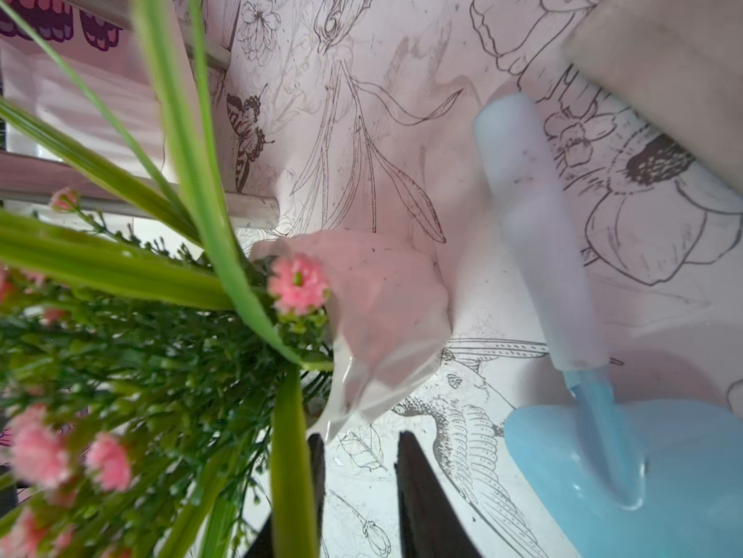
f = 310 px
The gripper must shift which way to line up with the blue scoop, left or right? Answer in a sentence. To bring the tool in line with the blue scoop, nudge it right.
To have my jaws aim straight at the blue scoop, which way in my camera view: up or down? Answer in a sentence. To aim directly at the blue scoop, the end effector must shift, in its own camera frame, down.
